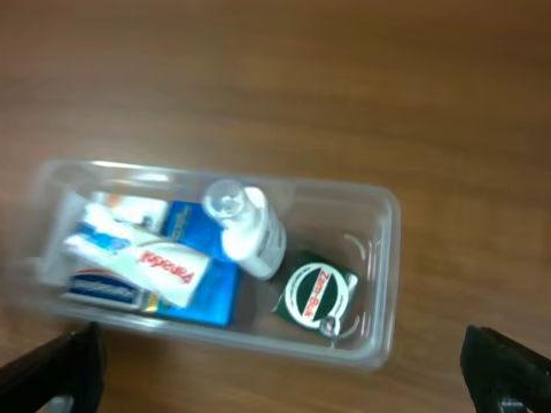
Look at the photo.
Question: How far apart are the surface at 527,21 and the surface at 232,37 in real space, point to point, in mm? Number only.
Answer: 357

Question: From the camera, how far is the surface at 365,374, in mm? Number only.
Answer: 329

Question: In the actual world, the surface at 538,117 is how far from the surface at 365,374, in mm? Number only.
Answer: 318

Question: Q: distance between the surface at 85,71 and the surface at 495,259, in mm? Number only.
Answer: 544

Question: Camera distance of the surface at 527,21, in mm? Number only.
Answer: 418

Question: Guess how far the surface at 328,345 is from the lens. (in mm) Number only.
Answer: 341

